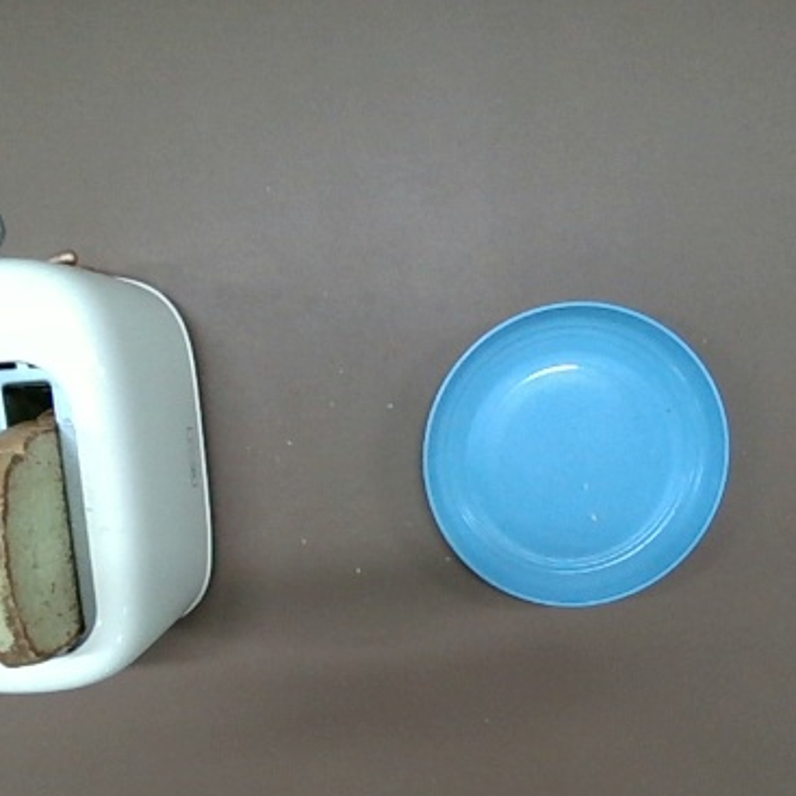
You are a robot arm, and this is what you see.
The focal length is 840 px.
Question: If one arm comes in from the left edge of the photo and another from the right, which arm is farther from the white toaster, left or right?
A: right
B: left
Answer: A

Question: To centre the white toaster by trimming the frame, which side should I trim, left or right?
A: left
B: right
Answer: B

